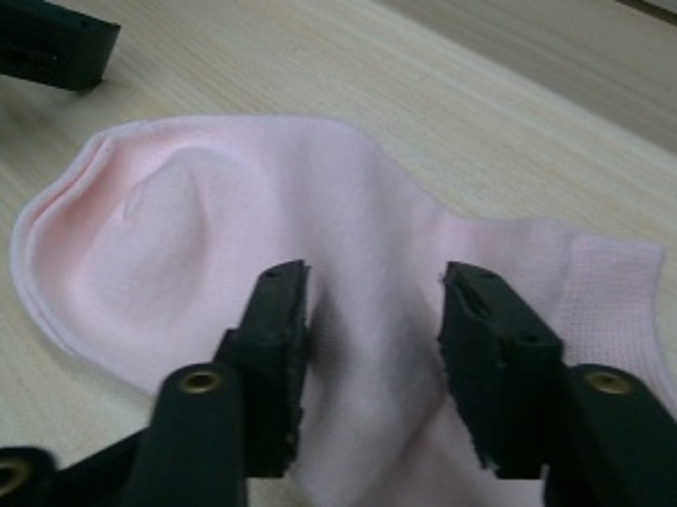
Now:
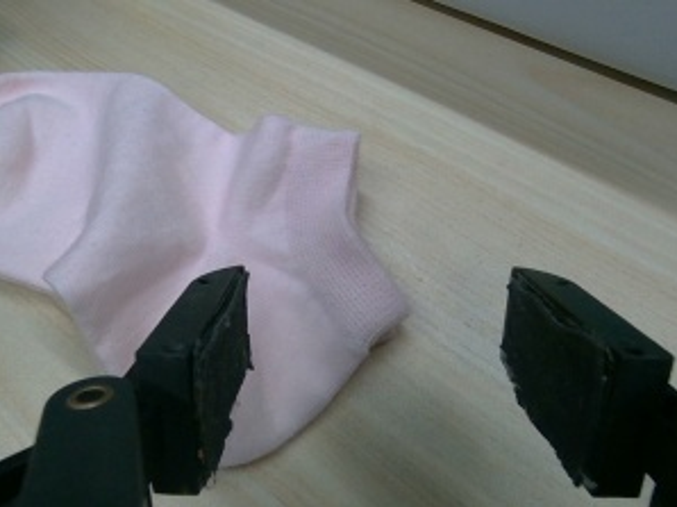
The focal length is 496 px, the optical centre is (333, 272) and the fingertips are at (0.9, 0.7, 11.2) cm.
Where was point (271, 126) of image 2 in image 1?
[546, 235]
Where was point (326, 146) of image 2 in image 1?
[620, 267]
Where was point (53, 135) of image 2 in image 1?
[227, 207]
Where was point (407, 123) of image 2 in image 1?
out of view
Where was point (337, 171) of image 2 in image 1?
[636, 304]
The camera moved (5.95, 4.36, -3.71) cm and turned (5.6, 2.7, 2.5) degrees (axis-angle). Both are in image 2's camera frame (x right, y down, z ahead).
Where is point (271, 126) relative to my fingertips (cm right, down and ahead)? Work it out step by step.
Match in image 1: (546, 235)
Lens distortion: small
With the camera's turn undone = (546, 235) rotated by (-5.6, -2.7, -2.5) degrees = (517, 275)
Disparity in x = 517 - 271 = 246 px
Pixels from centre = 517 - 333 = 184 px
Depth = (focal length * move right - pixels from centre * move ahead) / disparity = (496 * 5.95 - 184 * (-3.71)) / 246 = (2951.2 - (-682.64)) / 246 = 3633.84 / 246 = 14.8 cm
Right of the camera = (x - centre x) * depth / focal length = (271 - 333) * 14.8 / 496 = -1.9 cm
Down from the camera = (y - centre y) * depth / focal length = (126 - 272) * 14.8 / 496 = -4.4 cm
Offset = (right, down, depth) - fingertips = (-1.9, -4.4, 14.8) - (0.9, 0.7, 11.2) = (-2.8, -5.1, 3.6) cm
Between the fingers? no
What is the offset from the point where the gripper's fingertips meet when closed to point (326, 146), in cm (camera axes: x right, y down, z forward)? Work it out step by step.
Match in image 1: (620, 267)
Lens distortion: small
With the camera's turn undone = (620, 267) rotated by (-5.6, -2.7, -2.5) degrees = (591, 303)
Disparity in x = 591 - 326 = 265 px
Pixels from centre = 591 - 333 = 258 px
Depth = (focal length * move right - pixels from centre * move ahead) / disparity = (496 * 5.95 - 258 * (-3.71)) / 265 = (2951.2 - (-957.18)) / 265 = 3908.38 / 265 = 14.7 cm
Right of the camera = (x - centre x) * depth / focal length = (326 - 333) * 14.7 / 496 = -0.2 cm
Down from the camera = (y - centre y) * depth / focal length = (146 - 272) * 14.7 / 496 = -3.7 cm
Offset = (right, down, depth) - fingertips = (-0.2, -3.7, 14.7) - (0.9, 0.7, 11.2) = (-1.1, -4.4, 3.5) cm
Between the fingers? no
